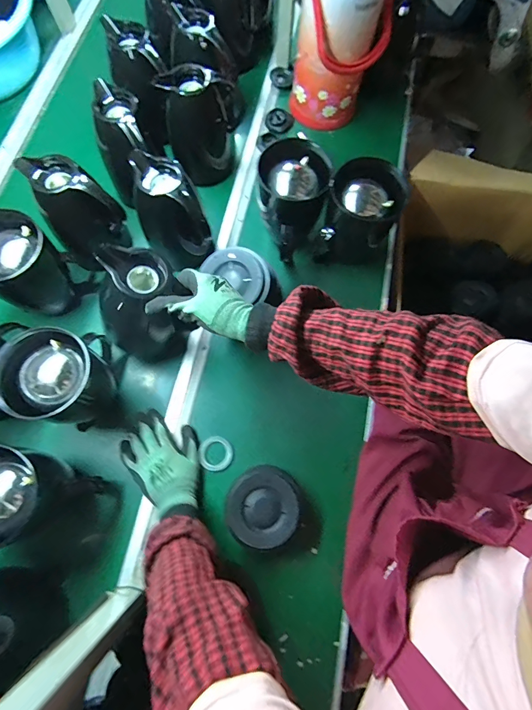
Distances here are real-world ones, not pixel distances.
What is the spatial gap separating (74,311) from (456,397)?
2.221ft

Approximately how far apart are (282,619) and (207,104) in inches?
35.68

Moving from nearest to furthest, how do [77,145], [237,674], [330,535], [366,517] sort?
[237,674] < [366,517] < [330,535] < [77,145]

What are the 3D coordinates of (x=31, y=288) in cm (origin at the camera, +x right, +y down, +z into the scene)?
(-40.0, -11.4, 61.1)

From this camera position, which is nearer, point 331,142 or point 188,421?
point 188,421

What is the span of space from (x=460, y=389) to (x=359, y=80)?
75.3cm

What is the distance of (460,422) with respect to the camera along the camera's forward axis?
333mm

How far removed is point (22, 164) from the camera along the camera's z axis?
0.567 metres

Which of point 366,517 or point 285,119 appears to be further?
point 285,119

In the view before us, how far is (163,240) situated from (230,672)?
633 mm

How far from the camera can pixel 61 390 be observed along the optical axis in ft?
1.709

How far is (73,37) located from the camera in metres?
0.902

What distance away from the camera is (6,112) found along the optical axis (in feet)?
2.841

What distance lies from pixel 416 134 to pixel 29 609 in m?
1.604

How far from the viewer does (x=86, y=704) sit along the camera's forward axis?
508mm

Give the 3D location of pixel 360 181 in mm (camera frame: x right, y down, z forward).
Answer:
(165, -301, 623)

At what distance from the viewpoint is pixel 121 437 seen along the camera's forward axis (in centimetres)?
63.9

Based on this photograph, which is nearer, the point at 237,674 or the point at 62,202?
the point at 237,674

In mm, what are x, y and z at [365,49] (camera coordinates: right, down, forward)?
(196, -602, 704)

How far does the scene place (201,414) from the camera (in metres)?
0.654

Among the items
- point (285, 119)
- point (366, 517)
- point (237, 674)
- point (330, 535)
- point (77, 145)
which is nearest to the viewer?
point (237, 674)

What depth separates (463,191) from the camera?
34.84 inches

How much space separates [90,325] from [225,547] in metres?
0.493
